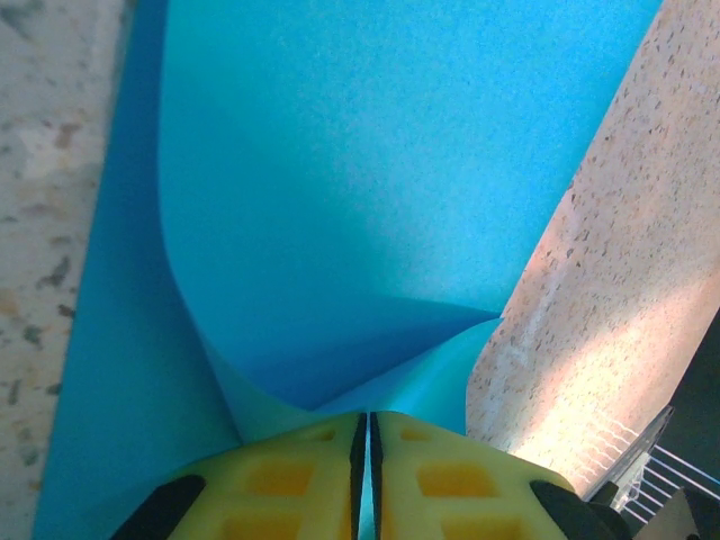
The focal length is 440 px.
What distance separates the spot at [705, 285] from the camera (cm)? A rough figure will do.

Around 36cm

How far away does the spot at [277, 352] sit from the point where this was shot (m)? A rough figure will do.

Around 0.07m

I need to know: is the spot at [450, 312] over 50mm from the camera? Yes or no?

Yes

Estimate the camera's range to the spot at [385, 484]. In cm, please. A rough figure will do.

Around 6cm

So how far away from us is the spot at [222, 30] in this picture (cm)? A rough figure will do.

Around 5cm

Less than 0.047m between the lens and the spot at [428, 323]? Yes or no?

No

